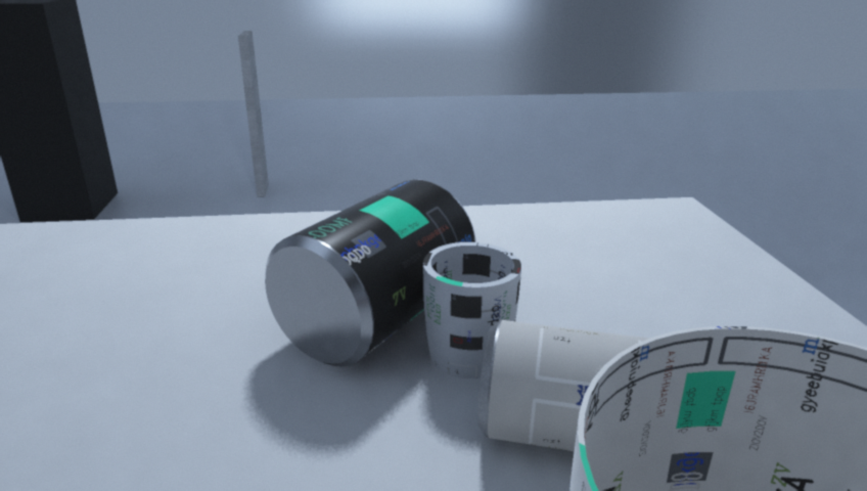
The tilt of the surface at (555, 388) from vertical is 35 degrees.
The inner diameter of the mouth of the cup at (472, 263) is 4.3 cm.
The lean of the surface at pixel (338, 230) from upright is 83 degrees.
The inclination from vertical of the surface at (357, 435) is 90 degrees.
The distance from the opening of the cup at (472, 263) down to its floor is 5.5 cm.
